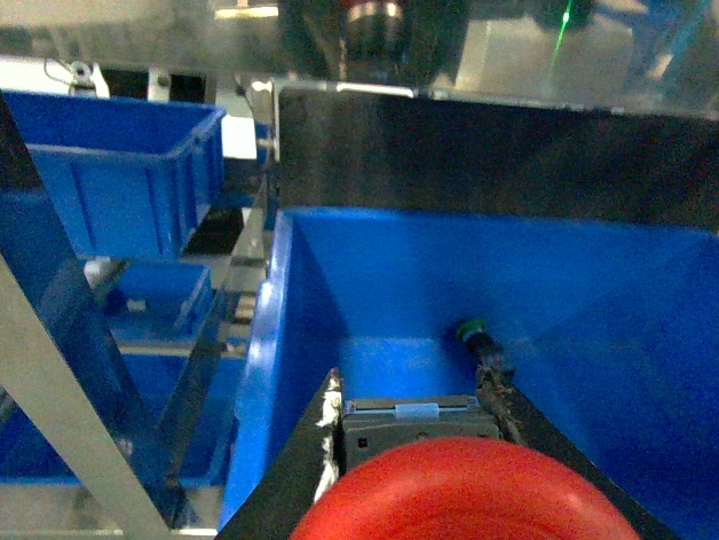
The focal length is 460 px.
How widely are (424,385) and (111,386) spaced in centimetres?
32.7

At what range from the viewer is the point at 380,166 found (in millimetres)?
451

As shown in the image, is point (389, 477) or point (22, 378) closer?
point (389, 477)

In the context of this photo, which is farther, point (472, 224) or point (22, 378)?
point (472, 224)

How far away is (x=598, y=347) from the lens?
569 mm

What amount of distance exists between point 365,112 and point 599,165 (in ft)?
0.780

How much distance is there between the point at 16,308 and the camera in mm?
192

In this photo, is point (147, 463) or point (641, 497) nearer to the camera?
point (147, 463)

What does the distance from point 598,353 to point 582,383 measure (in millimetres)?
60

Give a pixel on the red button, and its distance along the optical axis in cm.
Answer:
(465, 499), 5.9 cm

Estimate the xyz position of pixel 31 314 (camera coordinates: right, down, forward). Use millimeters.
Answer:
(-135, 19, 195)

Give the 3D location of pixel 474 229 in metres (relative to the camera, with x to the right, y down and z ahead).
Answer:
(0.117, -0.041, 0.471)

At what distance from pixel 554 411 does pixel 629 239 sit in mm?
200

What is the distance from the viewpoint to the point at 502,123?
0.431m

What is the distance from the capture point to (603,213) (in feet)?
1.600

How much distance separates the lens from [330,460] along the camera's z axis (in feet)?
0.251

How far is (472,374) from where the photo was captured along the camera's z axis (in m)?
0.523

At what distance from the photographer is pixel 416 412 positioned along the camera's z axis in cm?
8.9
